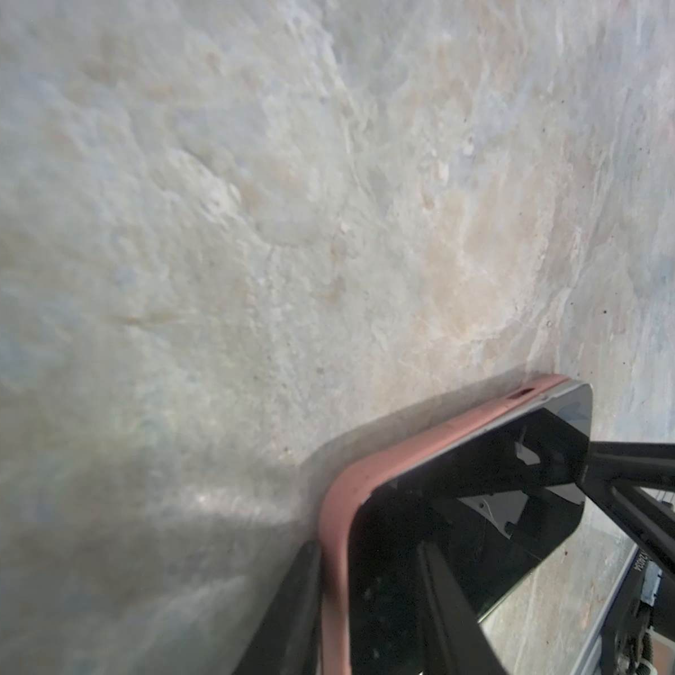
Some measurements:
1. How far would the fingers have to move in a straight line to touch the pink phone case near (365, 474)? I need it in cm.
Around 2.3 centimetres to the pink phone case.
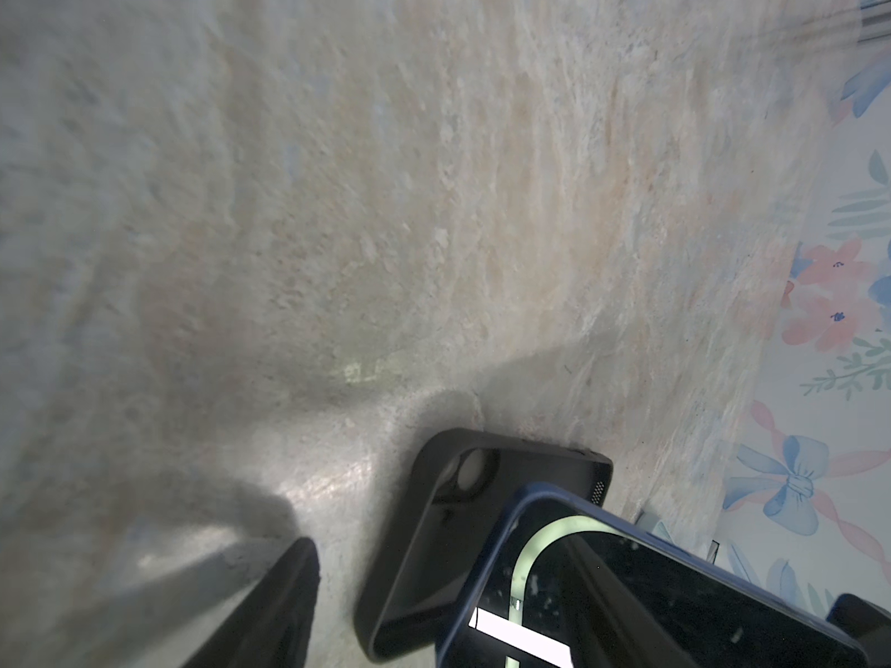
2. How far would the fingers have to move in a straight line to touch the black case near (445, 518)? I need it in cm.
Around 4.0 centimetres to the black case near (445, 518).
